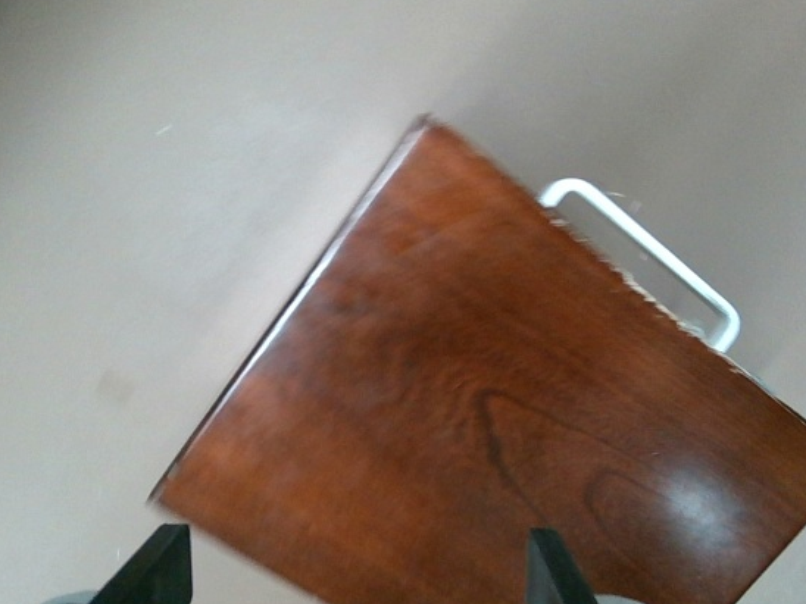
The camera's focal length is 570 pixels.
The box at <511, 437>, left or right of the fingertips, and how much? 7.5 centimetres right
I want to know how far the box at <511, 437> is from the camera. About 32.5 centimetres
